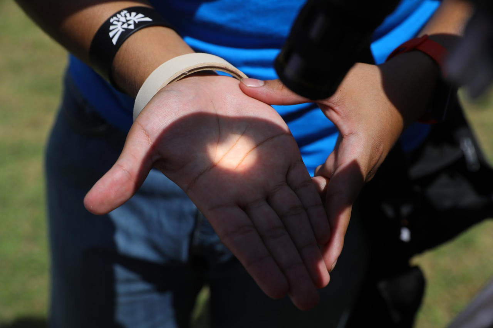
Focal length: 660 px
How wide must the gripper open to fit around the black wristband? [millimetres]
22
